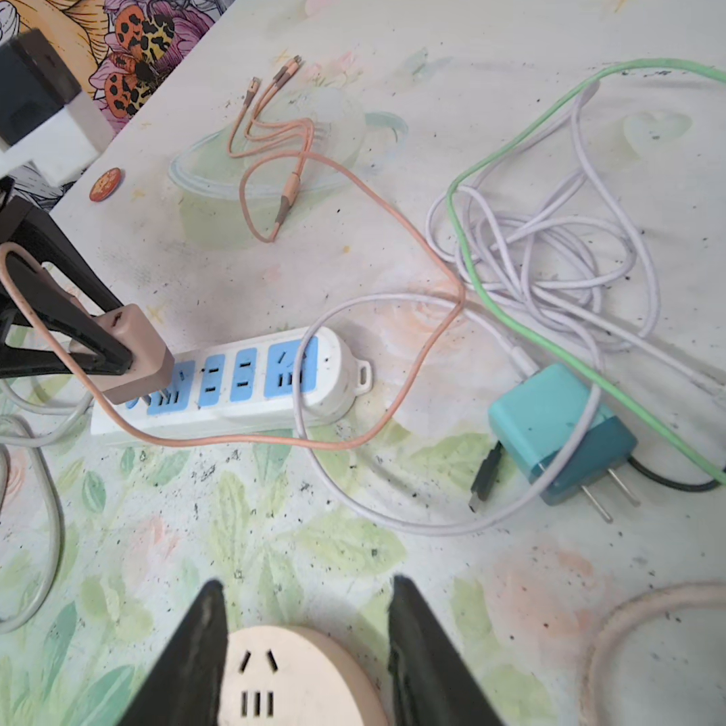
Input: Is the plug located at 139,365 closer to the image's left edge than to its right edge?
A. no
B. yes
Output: B
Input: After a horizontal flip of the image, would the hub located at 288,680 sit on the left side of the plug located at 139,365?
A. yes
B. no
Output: A
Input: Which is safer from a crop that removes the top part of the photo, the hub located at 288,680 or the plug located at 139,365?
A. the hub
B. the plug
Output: A
